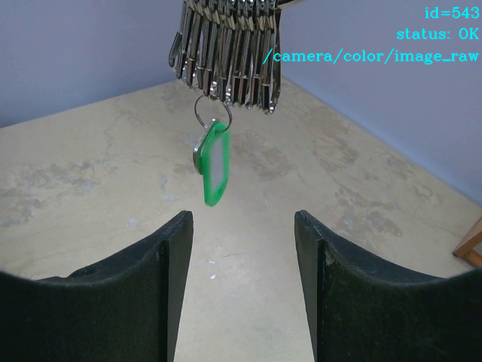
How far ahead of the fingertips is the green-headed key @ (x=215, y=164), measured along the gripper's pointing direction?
approximately 0.6 in
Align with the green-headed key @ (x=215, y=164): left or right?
left
